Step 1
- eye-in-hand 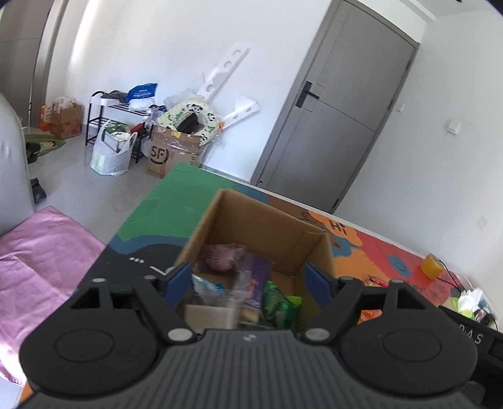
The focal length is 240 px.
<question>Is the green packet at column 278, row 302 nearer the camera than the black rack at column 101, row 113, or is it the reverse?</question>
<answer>green packet</answer>
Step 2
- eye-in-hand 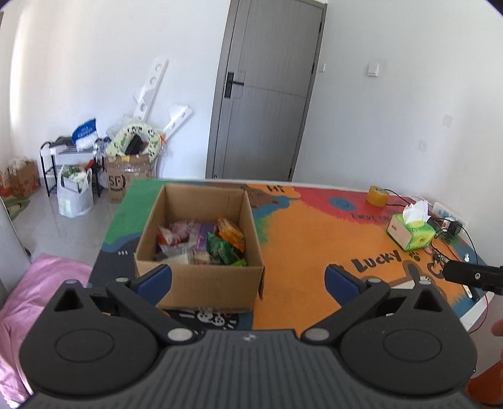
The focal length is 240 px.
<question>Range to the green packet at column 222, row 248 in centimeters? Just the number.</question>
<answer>34</answer>
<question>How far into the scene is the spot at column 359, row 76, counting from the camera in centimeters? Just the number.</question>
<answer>126</answer>
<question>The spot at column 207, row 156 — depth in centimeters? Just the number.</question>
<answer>204</answer>
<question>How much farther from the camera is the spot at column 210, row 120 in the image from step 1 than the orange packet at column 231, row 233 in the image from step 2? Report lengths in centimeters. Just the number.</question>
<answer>111</answer>
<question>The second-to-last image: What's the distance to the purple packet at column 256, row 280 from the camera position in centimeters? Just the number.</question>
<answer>25</answer>
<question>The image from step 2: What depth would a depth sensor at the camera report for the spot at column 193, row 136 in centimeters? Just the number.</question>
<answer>191</answer>
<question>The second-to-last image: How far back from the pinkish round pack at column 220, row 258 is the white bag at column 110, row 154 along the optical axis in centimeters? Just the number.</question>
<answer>116</answer>
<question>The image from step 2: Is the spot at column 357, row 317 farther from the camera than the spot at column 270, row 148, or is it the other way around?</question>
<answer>spot at column 270, row 148</answer>
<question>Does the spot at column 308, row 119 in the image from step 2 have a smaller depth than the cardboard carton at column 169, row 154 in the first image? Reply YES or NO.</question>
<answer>NO</answer>
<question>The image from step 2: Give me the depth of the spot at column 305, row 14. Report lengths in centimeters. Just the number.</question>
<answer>150</answer>
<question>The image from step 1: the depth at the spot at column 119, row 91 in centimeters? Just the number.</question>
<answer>166</answer>
